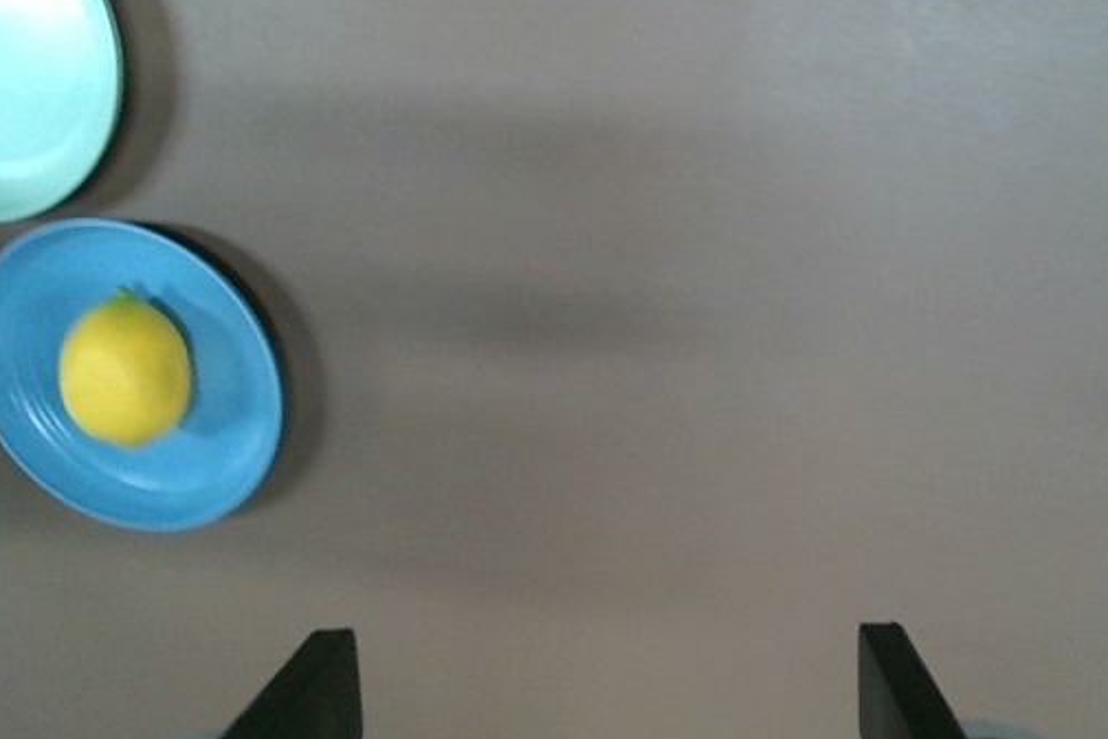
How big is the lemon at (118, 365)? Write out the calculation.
True size ≈ 7.9 cm
Endpoints: (81, 316), (167, 430)
Size in the image = √((167 − 81)² + (430 − 316)²) = 143 px
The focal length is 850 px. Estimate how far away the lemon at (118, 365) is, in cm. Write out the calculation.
Depth = focal length × true size / size in the image = 850 × 7.9 / 143 = 47.0 cm
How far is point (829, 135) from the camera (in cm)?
44.8
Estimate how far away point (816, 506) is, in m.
0.507
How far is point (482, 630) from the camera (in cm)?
55.9
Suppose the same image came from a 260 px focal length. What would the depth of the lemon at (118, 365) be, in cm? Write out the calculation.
Depth = focal length × true size / size in the image = 260 × 7.9 / 143 = 14.4 cm
